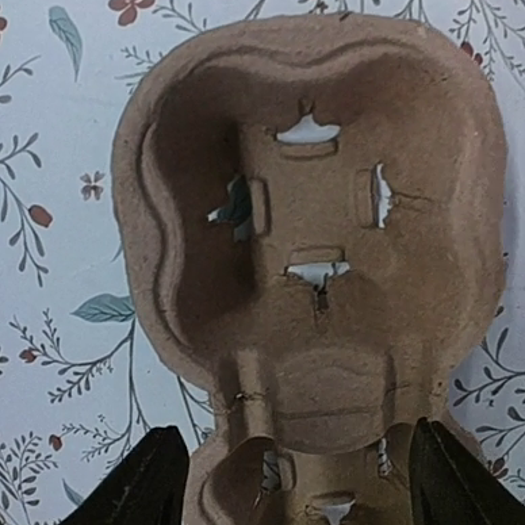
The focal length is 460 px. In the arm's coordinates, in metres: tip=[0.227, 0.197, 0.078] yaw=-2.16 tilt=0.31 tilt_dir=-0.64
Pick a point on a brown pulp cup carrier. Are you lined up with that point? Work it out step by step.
Brown pulp cup carrier: pixel (318, 371)
Spot straight below the gripper: (292, 386)
Offset right in the image ≈ 0.007 m
Offset up in the image ≈ 0.005 m
Image right, in the arm's axes = (cos(yaw), sin(yaw)) = (cos(-2.16), sin(-2.16)) = (-0.556, -0.831)
Image up, in the arm's axes = (-sin(yaw), cos(yaw)) = (0.831, -0.556)
Move = offset right · image right + offset up · image up = 0.007 · (-0.556, -0.831) + 0.005 · (0.831, -0.556) = (0.000, -0.009) m
New position = tip + move = (0.227, 0.197) + (0.000, -0.009) = (0.227, 0.188) m
Distance to move = √(0.000² + (-0.009)²) = 0.009 m
Lined up (within 0.02 m)? 0.009 < 0.02, so yes
